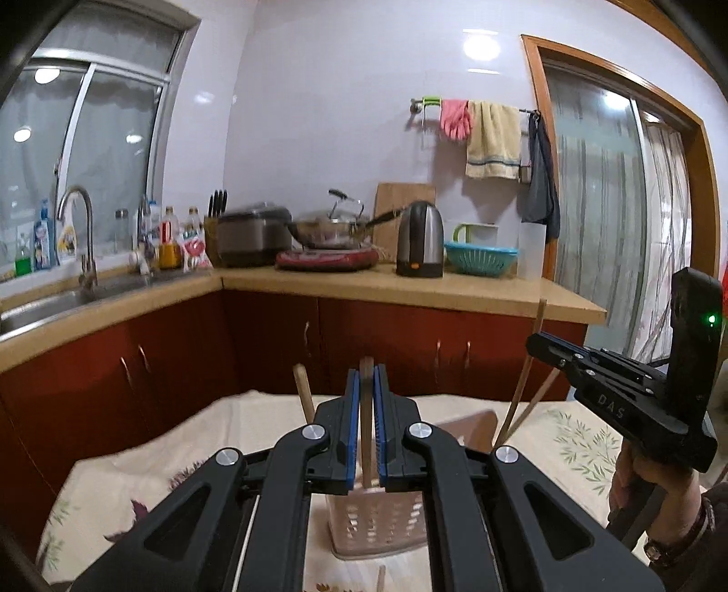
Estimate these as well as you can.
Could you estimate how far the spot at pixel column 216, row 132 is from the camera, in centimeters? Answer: around 122 cm
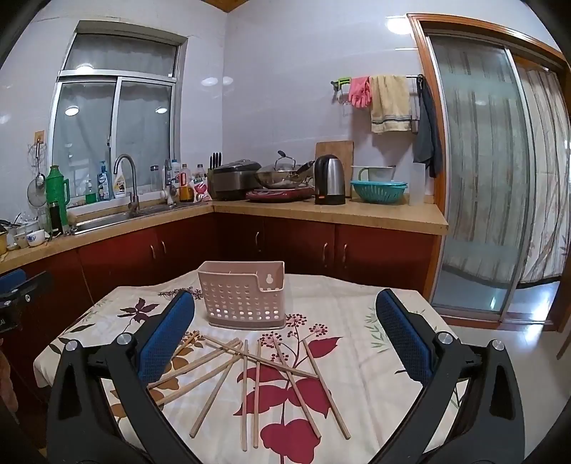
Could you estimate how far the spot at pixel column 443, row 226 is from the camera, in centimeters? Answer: around 58 cm
